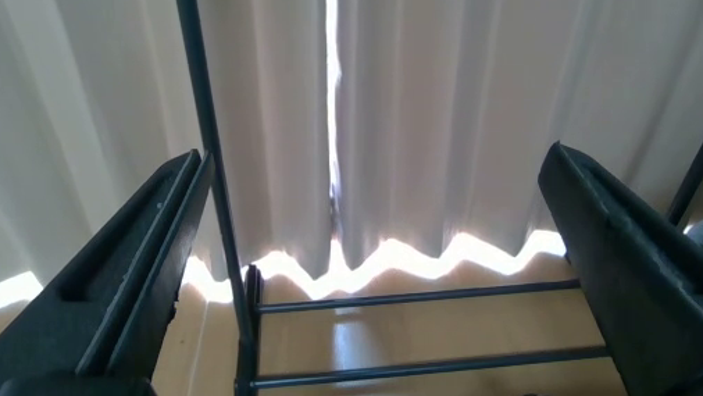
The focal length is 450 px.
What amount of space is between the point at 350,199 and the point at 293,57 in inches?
11.89

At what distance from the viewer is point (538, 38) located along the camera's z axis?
762 millimetres

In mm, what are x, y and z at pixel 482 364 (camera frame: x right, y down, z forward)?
(246, 312, 866)

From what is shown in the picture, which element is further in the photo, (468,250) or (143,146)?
(468,250)

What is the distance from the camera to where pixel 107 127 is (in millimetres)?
764

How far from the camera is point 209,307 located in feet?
3.20

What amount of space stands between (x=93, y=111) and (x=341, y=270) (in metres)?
0.58

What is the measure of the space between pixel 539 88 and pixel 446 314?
1.586ft

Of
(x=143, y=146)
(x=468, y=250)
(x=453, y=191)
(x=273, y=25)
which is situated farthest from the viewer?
(x=468, y=250)

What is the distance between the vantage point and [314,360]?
0.88 m

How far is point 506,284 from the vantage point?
40.15 inches

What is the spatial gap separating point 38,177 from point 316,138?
53.8 centimetres

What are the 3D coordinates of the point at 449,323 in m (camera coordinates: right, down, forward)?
(0.200, 0.255, 0.944)

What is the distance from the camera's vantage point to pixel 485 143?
922 millimetres

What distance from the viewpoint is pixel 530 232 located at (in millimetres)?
1029

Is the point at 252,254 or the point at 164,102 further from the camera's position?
the point at 252,254

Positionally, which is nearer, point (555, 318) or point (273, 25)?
point (273, 25)

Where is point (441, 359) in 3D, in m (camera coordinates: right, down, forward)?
(0.171, 0.307, 0.881)

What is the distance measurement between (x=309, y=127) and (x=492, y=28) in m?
0.36

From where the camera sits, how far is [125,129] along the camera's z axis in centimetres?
78.4

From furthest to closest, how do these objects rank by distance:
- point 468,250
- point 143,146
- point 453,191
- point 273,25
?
point 468,250 → point 453,191 → point 143,146 → point 273,25

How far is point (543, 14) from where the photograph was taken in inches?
29.05

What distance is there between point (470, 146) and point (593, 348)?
17.98 inches
